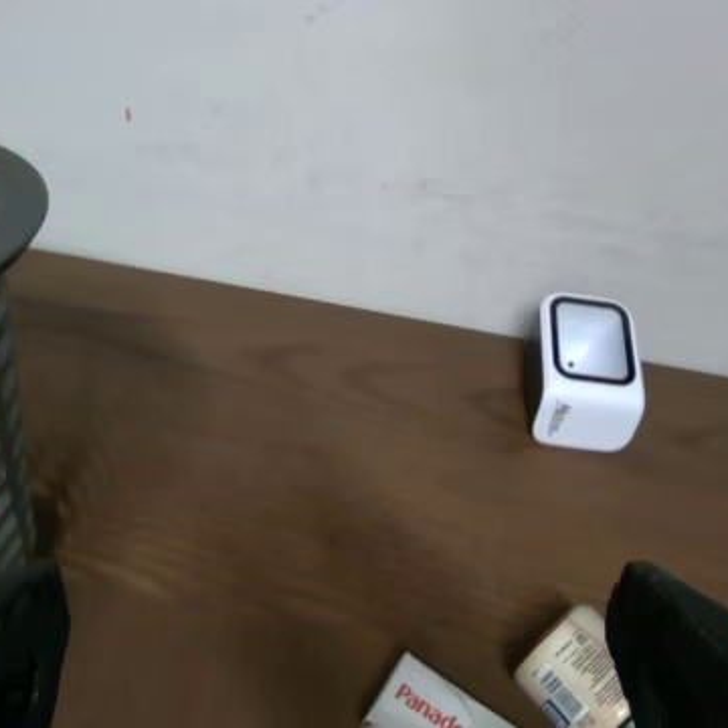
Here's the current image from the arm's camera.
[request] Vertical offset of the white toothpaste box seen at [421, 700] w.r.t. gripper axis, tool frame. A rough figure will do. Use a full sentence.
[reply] The up/down move of the end effector in its own frame that lines it up with the white toothpaste box is 274 mm down.
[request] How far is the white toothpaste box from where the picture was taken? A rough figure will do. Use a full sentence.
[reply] The white toothpaste box has a depth from the camera of 383 mm.
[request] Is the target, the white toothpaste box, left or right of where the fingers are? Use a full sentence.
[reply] With respect to the fingers, the white toothpaste box is located on the right.
